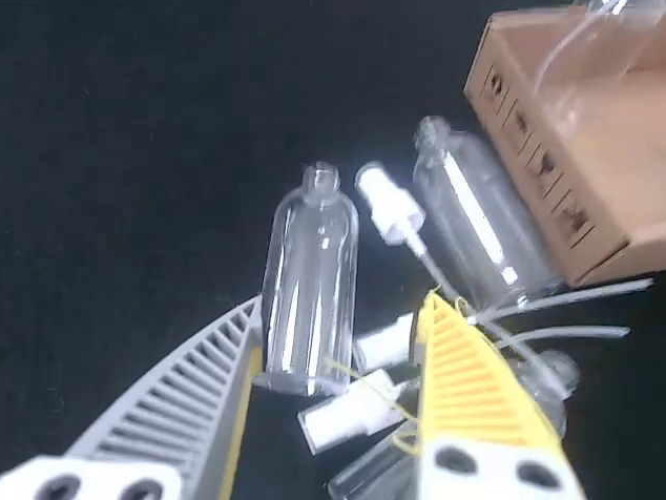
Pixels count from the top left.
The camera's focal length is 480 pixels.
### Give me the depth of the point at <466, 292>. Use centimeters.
24.9 cm

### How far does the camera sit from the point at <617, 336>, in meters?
0.244 m

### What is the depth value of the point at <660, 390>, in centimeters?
23.1 cm

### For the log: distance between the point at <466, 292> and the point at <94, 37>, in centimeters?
30.9 cm

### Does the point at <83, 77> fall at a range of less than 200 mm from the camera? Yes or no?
no

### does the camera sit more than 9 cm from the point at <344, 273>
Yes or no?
yes

